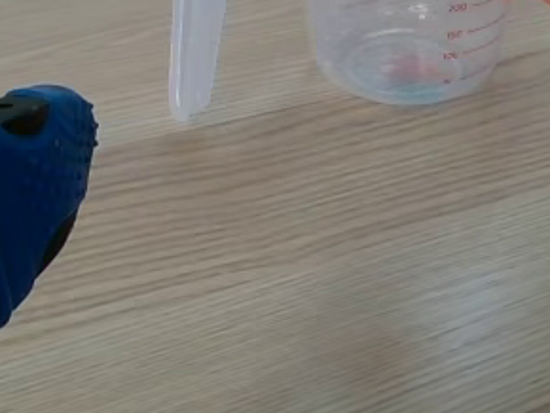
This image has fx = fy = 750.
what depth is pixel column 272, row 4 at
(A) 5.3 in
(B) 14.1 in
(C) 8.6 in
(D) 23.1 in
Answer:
(B)
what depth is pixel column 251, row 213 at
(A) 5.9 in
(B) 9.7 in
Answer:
(B)
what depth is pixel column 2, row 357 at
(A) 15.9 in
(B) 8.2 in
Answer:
(B)
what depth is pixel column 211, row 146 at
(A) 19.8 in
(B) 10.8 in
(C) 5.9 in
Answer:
(B)
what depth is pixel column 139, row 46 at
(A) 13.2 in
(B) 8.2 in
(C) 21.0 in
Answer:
(A)
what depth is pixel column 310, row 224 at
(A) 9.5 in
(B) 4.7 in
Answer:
(A)
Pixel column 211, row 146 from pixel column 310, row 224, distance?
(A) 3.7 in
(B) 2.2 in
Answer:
(B)
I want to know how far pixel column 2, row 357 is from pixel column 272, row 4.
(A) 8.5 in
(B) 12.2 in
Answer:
(A)
